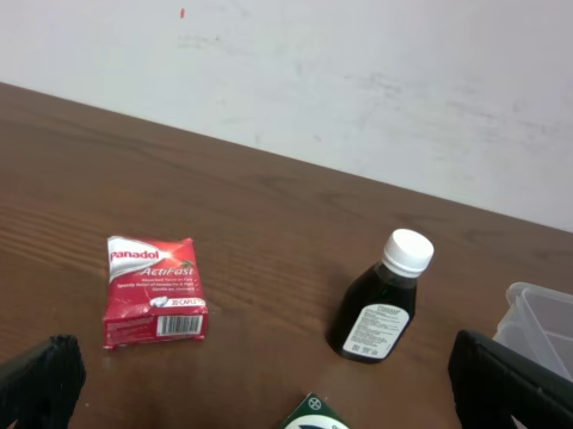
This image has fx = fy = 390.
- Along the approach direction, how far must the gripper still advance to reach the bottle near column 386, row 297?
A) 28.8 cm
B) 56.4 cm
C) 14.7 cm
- C
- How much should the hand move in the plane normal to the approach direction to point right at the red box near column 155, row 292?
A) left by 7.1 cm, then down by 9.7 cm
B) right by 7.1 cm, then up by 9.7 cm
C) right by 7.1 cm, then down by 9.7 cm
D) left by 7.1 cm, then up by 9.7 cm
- A
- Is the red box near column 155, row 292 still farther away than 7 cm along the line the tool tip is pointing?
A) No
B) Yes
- B
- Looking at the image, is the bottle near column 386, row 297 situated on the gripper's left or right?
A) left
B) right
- B
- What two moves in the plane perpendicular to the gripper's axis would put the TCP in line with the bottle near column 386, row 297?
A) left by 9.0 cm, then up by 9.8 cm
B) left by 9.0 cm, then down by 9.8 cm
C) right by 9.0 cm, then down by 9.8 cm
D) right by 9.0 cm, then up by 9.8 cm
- C
